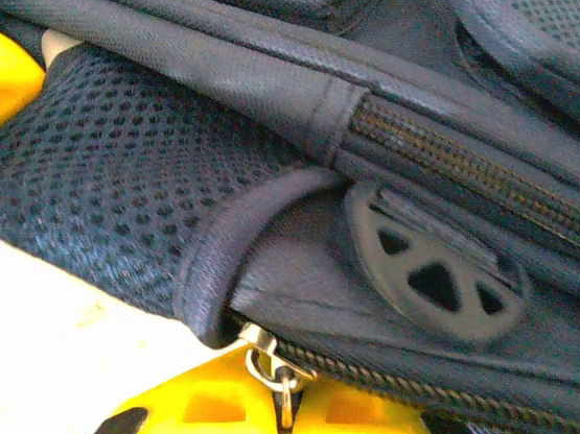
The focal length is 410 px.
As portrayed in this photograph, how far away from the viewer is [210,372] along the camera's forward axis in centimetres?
7.6

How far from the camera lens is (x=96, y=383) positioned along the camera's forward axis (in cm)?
15.3

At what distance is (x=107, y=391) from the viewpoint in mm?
151

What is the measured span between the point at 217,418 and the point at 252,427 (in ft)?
0.050

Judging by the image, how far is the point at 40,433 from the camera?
5.87 inches

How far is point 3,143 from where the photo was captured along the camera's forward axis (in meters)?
0.078

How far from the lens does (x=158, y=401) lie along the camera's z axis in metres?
0.067

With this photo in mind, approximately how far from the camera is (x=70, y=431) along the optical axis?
0.148 m

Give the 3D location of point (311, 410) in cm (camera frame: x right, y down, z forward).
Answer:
(0.3, 3.0, 6.5)

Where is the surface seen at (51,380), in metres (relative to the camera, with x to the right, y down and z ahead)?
(-0.091, 0.062, 0.155)

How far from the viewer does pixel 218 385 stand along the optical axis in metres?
0.072

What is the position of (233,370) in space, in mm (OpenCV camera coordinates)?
(-10, 28, 76)

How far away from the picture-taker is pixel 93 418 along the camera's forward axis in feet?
0.488
